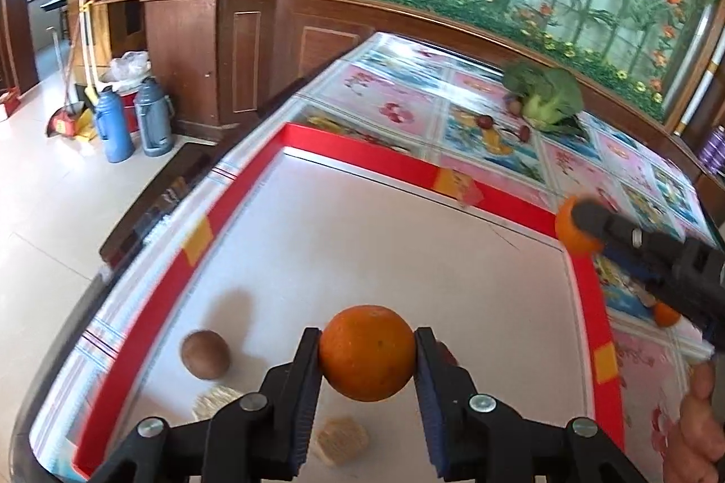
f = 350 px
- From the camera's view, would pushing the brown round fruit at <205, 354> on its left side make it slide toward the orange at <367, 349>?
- Yes.
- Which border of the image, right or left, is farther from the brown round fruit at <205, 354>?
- Right.
